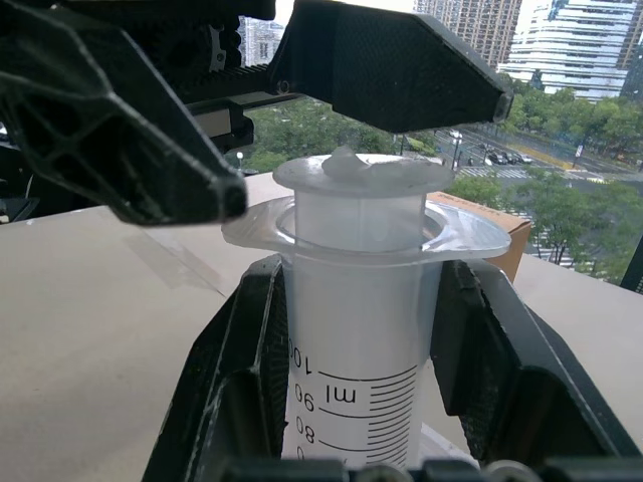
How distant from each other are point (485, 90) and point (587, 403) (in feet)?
0.18

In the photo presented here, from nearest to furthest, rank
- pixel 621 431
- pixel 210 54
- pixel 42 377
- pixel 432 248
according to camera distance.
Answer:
pixel 621 431 → pixel 432 248 → pixel 210 54 → pixel 42 377

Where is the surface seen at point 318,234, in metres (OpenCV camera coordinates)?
(0.001, -0.001, 0.076)

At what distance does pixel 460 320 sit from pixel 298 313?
1.25 inches

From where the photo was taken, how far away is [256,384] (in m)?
0.06

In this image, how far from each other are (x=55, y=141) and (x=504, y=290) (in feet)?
0.27

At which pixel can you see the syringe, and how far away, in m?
(361, 332), 0.079 m

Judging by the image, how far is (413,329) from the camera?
0.08 m

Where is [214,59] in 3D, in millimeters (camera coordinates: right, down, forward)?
(-27, -48, 105)

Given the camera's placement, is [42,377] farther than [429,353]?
Yes

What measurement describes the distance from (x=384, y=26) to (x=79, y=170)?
6.8cm

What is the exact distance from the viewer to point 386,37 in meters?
0.09

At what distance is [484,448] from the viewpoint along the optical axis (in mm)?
64

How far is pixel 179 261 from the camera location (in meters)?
0.44

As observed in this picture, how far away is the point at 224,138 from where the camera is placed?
116 mm

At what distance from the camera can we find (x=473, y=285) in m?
0.07

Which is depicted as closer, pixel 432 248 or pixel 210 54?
pixel 432 248

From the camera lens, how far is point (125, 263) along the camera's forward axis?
429 millimetres
